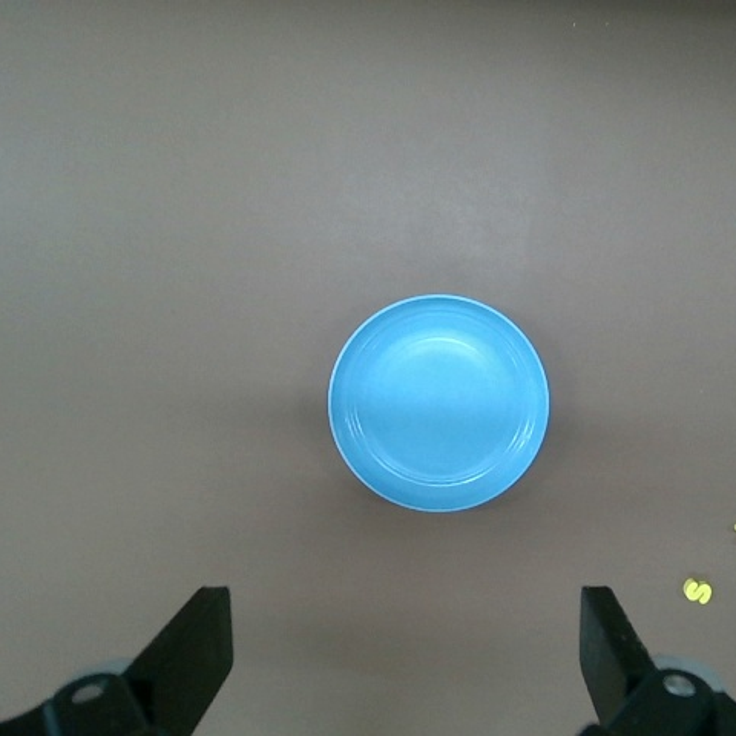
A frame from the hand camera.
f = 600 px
Set the gripper width for the blue plate seen at (437, 394): how wide is it? About 7.7 in
Looking at this photo, what's the depth of the blue plate seen at (437, 394)? About 21.6 in
